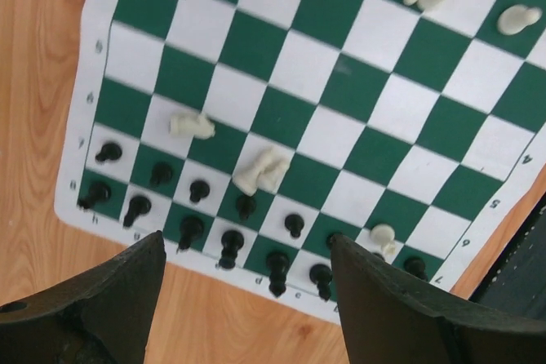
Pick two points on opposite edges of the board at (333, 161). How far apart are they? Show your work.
Real size ~ 36.0 cm
Edges: (61, 161), (545, 161)
Size in pixels = 545 - 61 = 484 px
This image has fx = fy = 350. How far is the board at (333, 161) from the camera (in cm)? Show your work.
Distance from the camera = focal length * real size / size in pixels = 350 * 36.0 / 484 = 26.0 cm
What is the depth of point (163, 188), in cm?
28.0
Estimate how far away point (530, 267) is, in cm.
28.1
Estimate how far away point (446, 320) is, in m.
0.066
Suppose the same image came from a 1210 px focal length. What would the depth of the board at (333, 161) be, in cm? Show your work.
Distance from the camera = focal length * real size / size in pixels = 1210 * 36.0 / 484 = 90.0 cm
